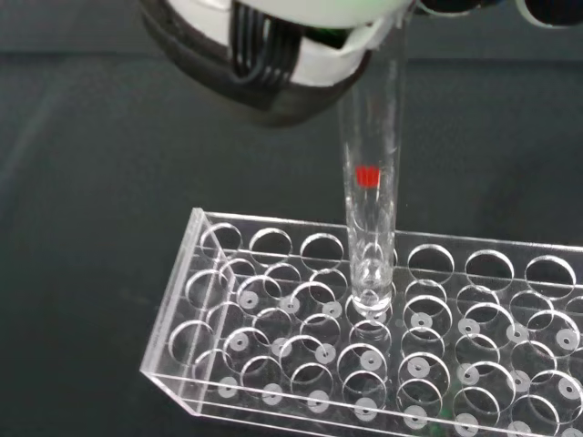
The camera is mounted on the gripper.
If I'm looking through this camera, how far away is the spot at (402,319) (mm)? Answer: 296 mm
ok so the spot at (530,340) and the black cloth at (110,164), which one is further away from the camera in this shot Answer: the black cloth at (110,164)
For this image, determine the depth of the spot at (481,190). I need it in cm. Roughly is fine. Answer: 34 cm
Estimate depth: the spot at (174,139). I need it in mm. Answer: 394 mm
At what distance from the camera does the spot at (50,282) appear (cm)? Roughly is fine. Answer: 34 cm
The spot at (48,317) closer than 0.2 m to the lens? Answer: no
